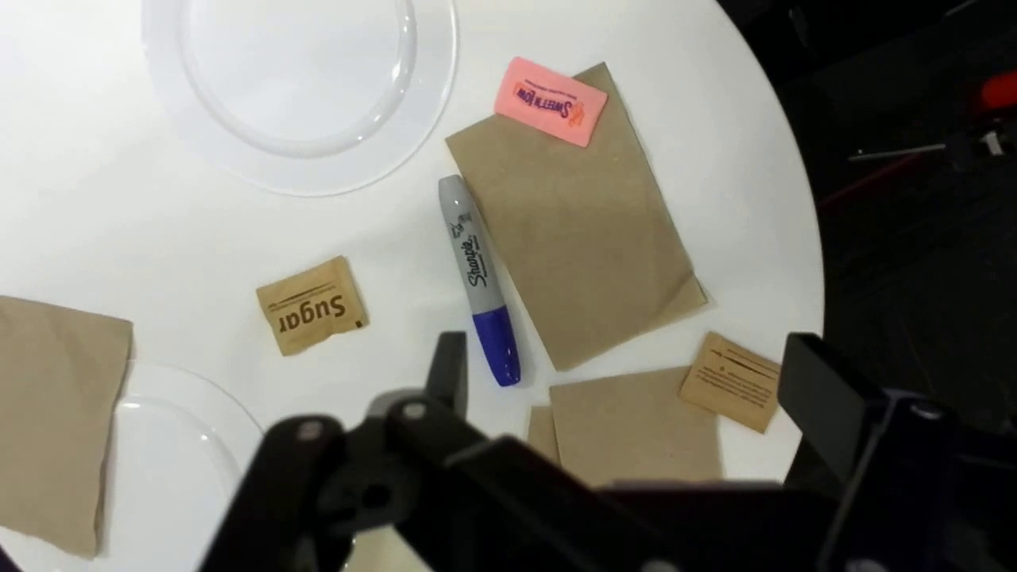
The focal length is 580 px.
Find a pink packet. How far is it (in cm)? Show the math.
Location: (545, 100)
Opposite edges: (502, 82), (597, 120)
Size in pixels = √((597 - 502)² + (120 - 82)²) = 102 px
Actual size ≈ 6.2 cm
Distance from the camera = focal length × actual size / size in pixels = 580 × 6.2 / 102 = 35.3 cm
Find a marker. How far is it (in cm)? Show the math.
Location: (493, 322)
Opposite edges: (449, 176), (511, 385)
Size in pixels = √((511 - 449)² + (385 - 176)²) = 218 px
Actual size ≈ 13.7 cm
Distance from the camera = focal length × actual size / size in pixels = 580 × 13.7 / 218 = 36.4 cm
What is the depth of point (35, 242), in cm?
37.9
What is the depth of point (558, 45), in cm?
35.0
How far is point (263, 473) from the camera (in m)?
0.096
